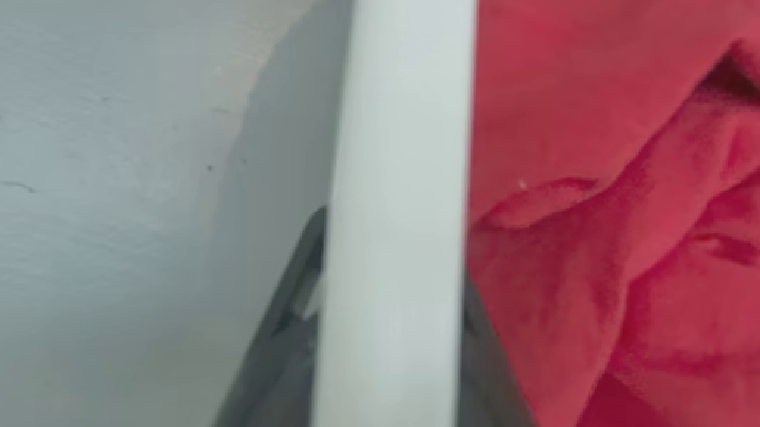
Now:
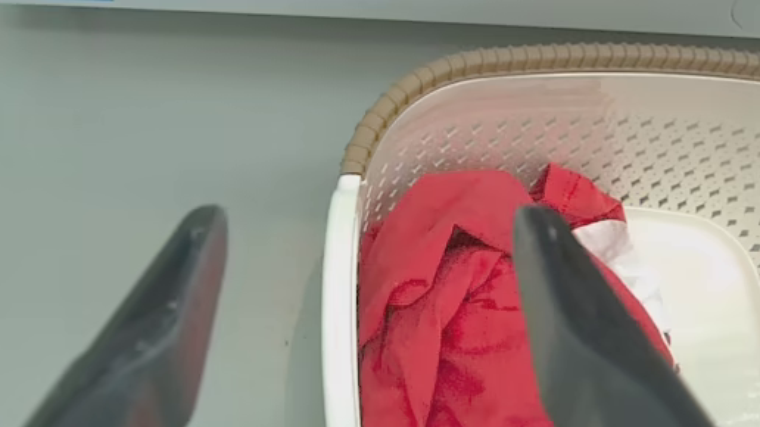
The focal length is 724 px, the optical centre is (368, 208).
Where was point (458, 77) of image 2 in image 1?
out of view
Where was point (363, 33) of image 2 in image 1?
out of view
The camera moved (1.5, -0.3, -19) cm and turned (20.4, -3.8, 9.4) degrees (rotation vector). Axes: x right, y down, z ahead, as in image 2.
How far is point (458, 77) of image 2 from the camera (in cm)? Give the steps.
Same point in image 1: out of view, so can't triangulate
Depth ≈ 29.9 cm
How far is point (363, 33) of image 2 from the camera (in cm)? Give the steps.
Same point in image 1: out of view, so can't triangulate
Depth ≈ 47.6 cm
